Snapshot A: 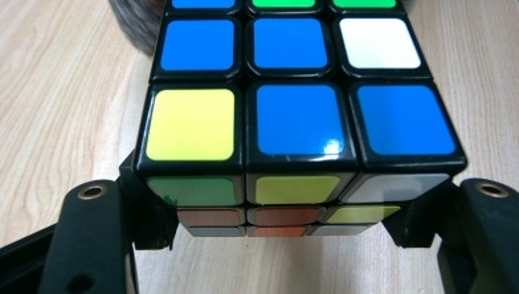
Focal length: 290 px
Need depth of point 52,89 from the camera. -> approximately 7.7 inches
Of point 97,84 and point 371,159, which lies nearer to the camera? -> point 371,159
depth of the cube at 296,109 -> approximately 2.6 inches
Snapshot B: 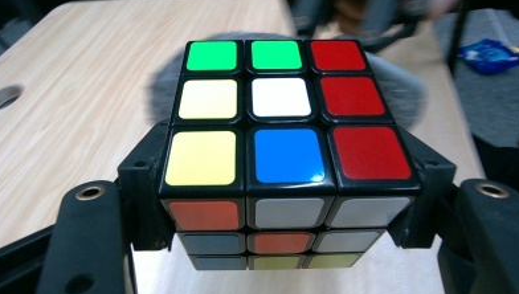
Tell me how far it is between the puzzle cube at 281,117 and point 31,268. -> approximately 2.7 inches
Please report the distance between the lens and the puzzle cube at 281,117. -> approximately 3.1 inches
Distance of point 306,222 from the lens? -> approximately 3.1 inches
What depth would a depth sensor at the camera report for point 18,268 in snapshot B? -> approximately 2.5 inches
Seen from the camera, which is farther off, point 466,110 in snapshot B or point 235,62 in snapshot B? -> point 466,110 in snapshot B
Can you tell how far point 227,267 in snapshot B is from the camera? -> approximately 4.1 inches
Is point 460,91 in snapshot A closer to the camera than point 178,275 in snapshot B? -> yes
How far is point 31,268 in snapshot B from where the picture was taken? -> approximately 2.5 inches
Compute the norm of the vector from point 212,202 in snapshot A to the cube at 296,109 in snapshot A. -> approximately 1.3 inches
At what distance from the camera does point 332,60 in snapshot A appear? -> approximately 2.8 inches
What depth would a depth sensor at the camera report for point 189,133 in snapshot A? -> approximately 2.5 inches
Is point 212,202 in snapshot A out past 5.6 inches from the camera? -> no
